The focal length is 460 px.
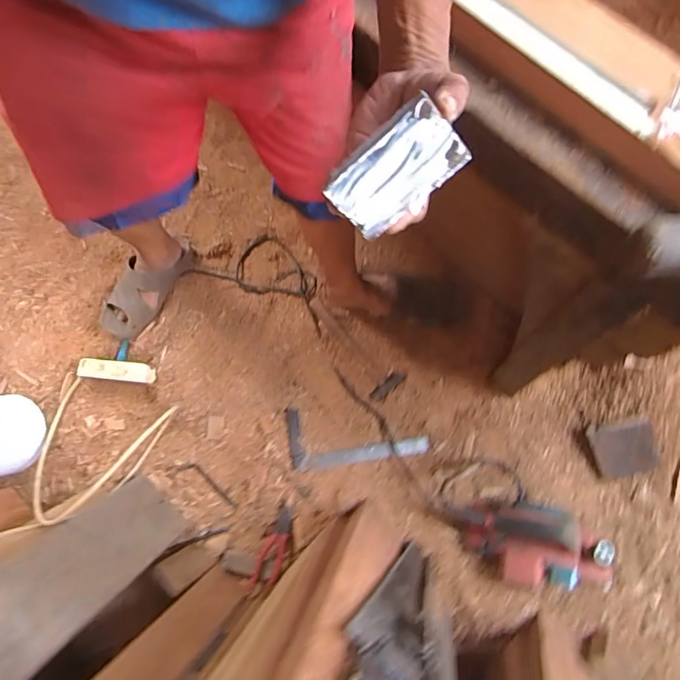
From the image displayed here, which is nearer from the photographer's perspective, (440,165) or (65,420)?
(440,165)

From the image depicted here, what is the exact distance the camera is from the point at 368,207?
370 millimetres

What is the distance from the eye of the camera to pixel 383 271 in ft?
3.557

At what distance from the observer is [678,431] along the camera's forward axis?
902mm

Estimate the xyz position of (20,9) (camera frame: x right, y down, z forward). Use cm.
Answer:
(-29.0, -30.1, 41.8)

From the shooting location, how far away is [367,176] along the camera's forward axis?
1.166ft

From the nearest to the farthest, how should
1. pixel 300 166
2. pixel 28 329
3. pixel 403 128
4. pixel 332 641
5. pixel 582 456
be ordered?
1. pixel 403 128
2. pixel 332 641
3. pixel 300 166
4. pixel 582 456
5. pixel 28 329

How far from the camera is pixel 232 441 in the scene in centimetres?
98.5

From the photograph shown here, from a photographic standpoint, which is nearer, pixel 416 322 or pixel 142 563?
pixel 142 563

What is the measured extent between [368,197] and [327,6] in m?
0.290

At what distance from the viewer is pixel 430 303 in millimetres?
1059

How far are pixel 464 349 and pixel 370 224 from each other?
70.9 cm

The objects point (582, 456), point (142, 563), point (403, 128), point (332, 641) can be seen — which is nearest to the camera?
point (403, 128)

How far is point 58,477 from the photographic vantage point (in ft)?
3.205

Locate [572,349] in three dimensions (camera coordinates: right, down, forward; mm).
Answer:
(368, 14, 729)

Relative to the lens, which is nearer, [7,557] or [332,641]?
[332,641]

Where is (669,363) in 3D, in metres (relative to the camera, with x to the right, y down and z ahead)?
(0.612, 0.044, 0.853)

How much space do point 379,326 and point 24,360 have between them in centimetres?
81.5

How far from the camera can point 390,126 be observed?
1.104ft

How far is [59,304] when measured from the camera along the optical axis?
42.78 inches

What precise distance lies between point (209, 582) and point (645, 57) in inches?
40.67

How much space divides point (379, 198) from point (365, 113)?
0.342ft

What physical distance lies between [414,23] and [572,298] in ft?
1.399
